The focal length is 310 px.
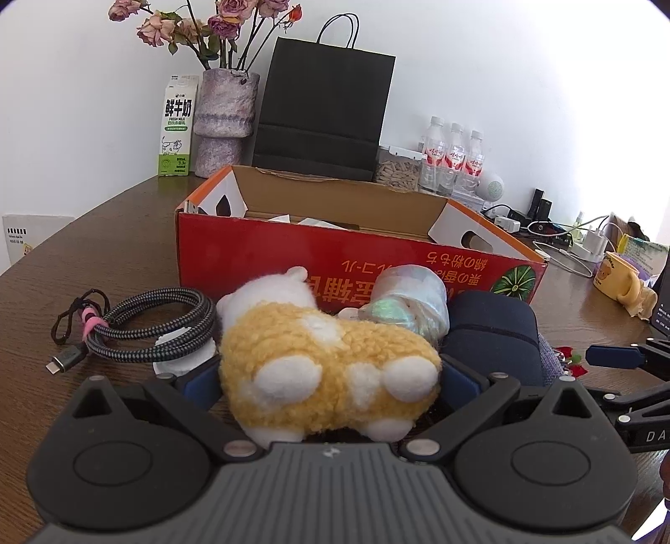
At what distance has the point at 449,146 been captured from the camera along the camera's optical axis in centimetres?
69.3

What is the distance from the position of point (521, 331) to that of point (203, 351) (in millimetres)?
191

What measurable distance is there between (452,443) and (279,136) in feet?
2.072

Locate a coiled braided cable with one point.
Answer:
(142, 326)

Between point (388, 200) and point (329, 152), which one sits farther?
point (329, 152)

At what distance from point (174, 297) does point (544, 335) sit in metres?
0.348

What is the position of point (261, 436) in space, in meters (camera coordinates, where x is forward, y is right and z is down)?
(0.107, -0.027, 0.060)

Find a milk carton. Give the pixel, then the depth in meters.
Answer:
(178, 130), 0.559 meters

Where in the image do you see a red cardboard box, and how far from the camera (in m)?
(292, 256), 0.211 m

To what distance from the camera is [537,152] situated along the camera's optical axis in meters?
0.746

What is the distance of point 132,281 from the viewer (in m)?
0.231

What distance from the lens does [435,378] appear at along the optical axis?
0.389 feet

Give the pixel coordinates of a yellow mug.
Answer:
[620,280]

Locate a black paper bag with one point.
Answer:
(321, 109)

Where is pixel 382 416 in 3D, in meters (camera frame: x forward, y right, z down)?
(0.115, 0.020, 0.054)

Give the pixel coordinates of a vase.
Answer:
(225, 120)

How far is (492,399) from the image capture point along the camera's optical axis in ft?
0.256

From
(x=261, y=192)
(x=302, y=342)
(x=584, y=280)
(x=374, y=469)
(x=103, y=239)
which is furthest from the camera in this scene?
(x=584, y=280)

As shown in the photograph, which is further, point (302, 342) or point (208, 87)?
point (208, 87)

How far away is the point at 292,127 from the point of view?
57.8cm

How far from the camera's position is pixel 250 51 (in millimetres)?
554

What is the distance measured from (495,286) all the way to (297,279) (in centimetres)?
17.8

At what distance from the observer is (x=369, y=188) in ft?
1.391
